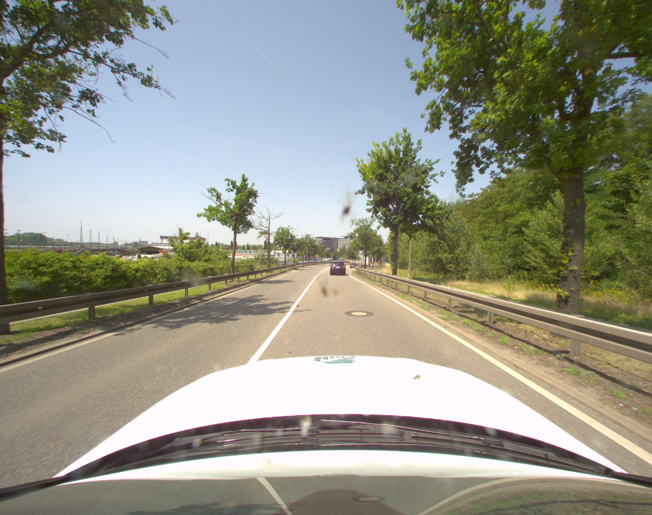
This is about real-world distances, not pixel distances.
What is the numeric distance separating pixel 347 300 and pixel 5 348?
329 inches

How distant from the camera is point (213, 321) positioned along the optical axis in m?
6.50

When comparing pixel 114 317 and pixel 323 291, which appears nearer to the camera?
pixel 114 317

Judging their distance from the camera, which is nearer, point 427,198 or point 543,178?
point 543,178

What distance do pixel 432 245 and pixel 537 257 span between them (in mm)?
8417

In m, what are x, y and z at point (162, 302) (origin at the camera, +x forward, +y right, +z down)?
(8.57, -5.44, 1.49)

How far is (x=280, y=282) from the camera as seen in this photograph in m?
18.8

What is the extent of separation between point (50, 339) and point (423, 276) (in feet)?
76.4

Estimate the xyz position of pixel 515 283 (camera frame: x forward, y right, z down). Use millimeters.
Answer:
(12076, 9156, 1268)

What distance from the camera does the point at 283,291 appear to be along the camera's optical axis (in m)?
12.8

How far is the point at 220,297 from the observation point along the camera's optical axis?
10943mm

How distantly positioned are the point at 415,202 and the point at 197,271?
1572 centimetres

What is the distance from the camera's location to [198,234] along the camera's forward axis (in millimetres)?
26536

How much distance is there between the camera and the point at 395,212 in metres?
15.6

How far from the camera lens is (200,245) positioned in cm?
2356

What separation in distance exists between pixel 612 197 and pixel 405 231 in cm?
1328

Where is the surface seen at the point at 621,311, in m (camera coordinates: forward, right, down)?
(6.82, 8.13, 1.46)

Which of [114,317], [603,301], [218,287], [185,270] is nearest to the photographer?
[114,317]

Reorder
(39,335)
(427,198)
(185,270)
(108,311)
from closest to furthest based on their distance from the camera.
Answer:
(39,335), (108,311), (427,198), (185,270)

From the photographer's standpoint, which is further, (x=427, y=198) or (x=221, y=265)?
(x=221, y=265)

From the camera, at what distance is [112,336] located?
5316mm

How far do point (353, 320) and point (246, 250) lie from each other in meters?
75.3

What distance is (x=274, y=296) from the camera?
10.9 metres
